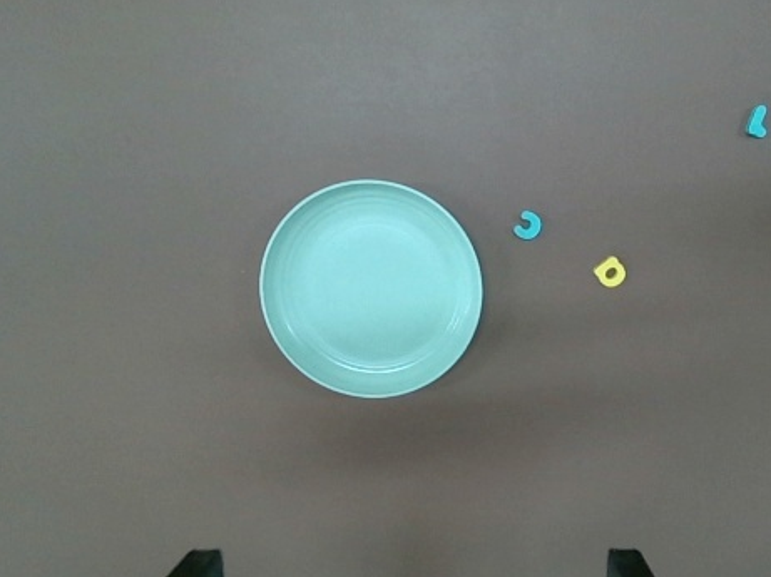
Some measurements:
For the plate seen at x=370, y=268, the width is 20 centimeters.
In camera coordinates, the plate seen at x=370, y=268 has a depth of 59 centimeters.
